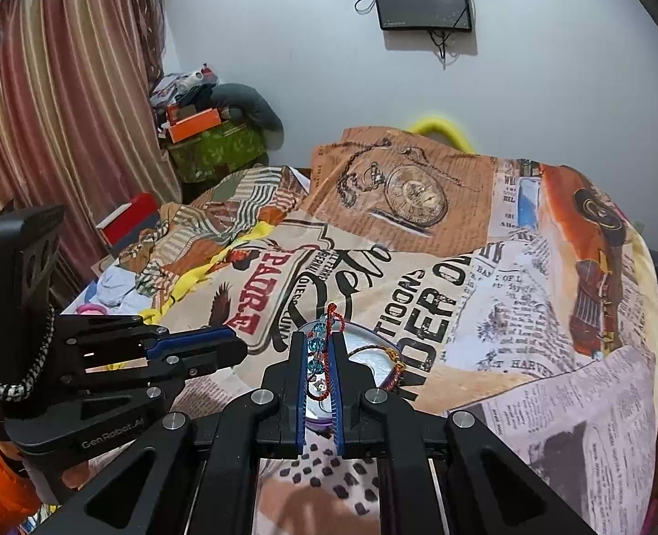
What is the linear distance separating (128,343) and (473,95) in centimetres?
138.5

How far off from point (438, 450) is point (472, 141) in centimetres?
138.5

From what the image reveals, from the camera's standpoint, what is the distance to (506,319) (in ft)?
0.811

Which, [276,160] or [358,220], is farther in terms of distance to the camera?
[276,160]

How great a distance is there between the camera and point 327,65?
1177mm

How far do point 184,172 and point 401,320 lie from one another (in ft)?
5.599

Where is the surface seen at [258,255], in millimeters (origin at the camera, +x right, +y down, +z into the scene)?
(-96, -17, 377)

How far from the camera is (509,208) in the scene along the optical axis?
20.11 inches

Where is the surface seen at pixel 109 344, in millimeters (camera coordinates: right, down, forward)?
(-131, 46, 128)

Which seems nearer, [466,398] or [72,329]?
[72,329]

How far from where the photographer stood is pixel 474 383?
0.674 feet

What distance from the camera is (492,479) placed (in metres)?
0.048

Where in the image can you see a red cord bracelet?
(324, 359)

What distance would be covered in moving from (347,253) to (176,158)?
61.64 inches

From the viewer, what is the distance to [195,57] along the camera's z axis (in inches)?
55.82

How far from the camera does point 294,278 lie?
0.341 meters

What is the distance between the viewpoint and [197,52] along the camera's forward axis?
138.5cm

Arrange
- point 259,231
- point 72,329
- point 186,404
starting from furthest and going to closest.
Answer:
1. point 259,231
2. point 186,404
3. point 72,329
